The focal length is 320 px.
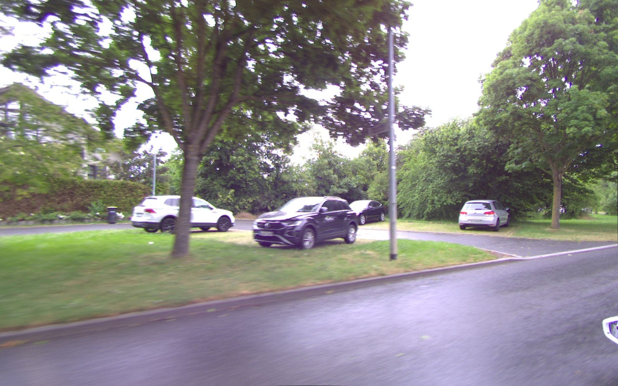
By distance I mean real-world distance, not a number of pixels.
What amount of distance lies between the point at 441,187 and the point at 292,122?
1421cm

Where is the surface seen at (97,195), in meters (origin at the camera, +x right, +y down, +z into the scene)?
(-15.11, 0.04, 22.38)

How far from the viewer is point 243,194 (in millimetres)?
29018

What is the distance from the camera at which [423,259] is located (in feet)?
22.4

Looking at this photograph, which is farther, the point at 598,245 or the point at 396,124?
the point at 598,245

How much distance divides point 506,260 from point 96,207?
967 inches

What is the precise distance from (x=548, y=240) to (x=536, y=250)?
2.70m

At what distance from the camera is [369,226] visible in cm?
1761

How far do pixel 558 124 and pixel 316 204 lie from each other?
11.0 metres

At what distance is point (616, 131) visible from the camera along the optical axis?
598 inches

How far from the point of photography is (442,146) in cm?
2093

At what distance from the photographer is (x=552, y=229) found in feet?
47.6

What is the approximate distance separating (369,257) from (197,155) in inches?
179

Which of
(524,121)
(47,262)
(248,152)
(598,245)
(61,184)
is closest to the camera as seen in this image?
(47,262)

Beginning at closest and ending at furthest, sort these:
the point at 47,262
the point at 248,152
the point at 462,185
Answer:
the point at 47,262 < the point at 462,185 < the point at 248,152

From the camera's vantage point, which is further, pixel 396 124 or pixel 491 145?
pixel 491 145

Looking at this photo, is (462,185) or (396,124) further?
(462,185)

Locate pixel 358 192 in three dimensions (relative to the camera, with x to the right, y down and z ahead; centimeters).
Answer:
(530, -26, 3607)

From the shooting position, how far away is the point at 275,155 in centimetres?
3066

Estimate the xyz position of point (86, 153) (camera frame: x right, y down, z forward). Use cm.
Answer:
(-760, -135, 1073)

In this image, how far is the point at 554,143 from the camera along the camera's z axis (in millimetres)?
15449

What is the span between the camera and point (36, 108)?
8891 mm

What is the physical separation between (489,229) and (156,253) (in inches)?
560
